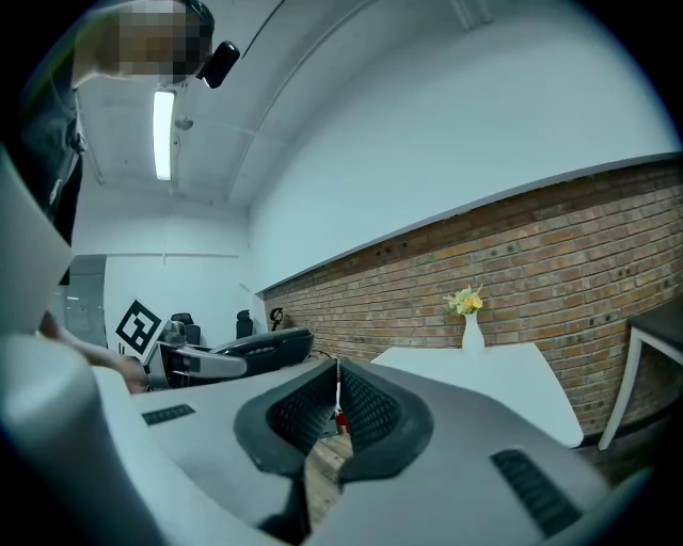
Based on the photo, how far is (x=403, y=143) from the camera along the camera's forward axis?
732 millimetres

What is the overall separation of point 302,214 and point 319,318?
974 mm

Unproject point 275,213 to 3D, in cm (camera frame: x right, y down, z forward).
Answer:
(-81.7, -75.8, 184.0)

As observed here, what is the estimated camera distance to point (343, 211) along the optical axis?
1066 millimetres

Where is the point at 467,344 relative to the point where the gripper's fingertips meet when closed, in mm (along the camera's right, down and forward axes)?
(571, 261, 479)

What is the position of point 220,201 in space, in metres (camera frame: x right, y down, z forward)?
(-2.189, -1.336, 2.353)

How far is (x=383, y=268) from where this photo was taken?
3.327ft

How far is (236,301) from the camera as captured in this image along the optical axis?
89.06 inches

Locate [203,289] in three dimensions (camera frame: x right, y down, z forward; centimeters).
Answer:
(-206.5, 21.3, 196.7)

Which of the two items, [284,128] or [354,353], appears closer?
[354,353]

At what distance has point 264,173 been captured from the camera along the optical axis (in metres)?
2.010

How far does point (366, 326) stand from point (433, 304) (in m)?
0.490

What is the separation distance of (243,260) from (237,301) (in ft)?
2.242

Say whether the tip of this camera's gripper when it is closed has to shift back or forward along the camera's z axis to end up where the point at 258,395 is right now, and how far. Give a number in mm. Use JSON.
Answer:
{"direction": "back", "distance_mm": 45}

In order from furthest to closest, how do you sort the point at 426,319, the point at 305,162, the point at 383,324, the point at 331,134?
the point at 305,162 → the point at 331,134 → the point at 383,324 → the point at 426,319

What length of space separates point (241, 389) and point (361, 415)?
0.225 feet

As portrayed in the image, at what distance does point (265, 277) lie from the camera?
206.2cm

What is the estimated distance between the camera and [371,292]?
107.8 cm

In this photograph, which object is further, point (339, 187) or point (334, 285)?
point (334, 285)

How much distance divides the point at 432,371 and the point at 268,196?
100.84 inches

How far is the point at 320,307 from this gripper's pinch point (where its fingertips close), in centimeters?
138.5

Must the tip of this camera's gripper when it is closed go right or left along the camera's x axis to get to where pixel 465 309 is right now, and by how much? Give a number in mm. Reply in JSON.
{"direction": "right", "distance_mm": 533}

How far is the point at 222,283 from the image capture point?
217.9 cm

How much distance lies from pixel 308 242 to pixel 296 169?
0.911 meters

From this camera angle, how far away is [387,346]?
3.218 ft

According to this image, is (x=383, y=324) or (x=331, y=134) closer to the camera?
(x=383, y=324)

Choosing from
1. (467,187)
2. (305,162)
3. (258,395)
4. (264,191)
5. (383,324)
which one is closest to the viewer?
(258,395)
